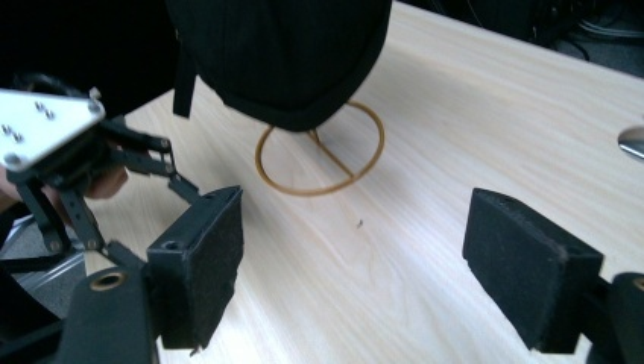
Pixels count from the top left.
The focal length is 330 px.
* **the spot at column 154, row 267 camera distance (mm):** 63
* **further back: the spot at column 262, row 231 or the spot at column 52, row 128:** spot at column 262, row 231
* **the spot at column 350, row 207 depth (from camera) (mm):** 336
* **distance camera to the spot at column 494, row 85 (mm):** 392
